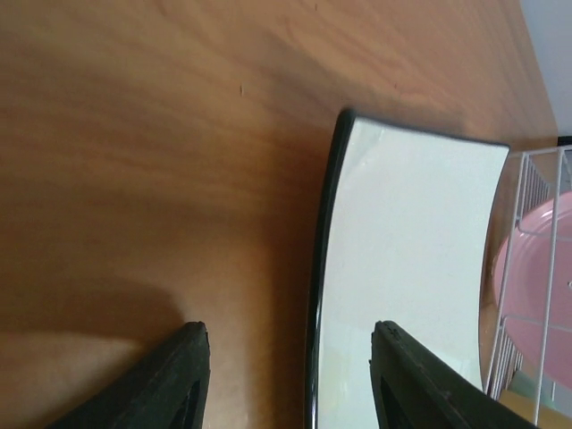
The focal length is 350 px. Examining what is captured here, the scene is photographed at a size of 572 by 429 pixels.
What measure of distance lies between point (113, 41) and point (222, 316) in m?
0.076

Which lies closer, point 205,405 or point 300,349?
point 205,405

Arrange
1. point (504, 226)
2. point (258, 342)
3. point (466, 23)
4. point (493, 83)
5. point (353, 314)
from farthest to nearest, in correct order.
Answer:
point (504, 226) → point (493, 83) → point (466, 23) → point (353, 314) → point (258, 342)

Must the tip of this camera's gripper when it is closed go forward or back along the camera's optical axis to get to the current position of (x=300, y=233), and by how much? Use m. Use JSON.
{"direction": "forward", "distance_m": 0.033}

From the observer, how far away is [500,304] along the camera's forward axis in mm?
339

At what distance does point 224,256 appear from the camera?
0.338 feet

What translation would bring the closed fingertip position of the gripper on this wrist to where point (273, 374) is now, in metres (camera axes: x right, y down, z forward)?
(-0.005, 0.022, 0.029)

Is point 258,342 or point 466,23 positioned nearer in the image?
point 258,342

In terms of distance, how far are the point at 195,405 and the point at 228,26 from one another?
100 millimetres

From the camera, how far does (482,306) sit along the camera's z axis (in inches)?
13.91

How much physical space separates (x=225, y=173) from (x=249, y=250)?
1.01 inches

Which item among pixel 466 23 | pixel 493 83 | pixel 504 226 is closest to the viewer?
pixel 466 23

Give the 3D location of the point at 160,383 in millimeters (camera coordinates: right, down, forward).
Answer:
(-22, 31, 63)

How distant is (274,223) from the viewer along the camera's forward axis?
11.8 cm

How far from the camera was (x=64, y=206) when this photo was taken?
7.1 cm

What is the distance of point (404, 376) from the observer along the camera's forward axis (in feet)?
0.226

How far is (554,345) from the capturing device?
1.045ft

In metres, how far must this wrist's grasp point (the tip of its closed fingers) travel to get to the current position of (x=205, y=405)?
0.031

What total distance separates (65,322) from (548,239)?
39.1 centimetres

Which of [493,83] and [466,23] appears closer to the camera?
[466,23]

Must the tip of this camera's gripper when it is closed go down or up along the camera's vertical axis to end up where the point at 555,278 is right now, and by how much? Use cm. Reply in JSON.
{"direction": "down", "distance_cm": 2.4}

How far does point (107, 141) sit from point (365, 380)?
137 mm

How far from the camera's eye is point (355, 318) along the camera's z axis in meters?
0.143

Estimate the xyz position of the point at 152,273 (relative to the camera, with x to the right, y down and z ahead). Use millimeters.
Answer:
(-32, 14, 87)

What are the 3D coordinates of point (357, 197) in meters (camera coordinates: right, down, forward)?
(0.029, -0.007, 0.136)

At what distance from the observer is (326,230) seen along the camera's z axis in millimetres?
113
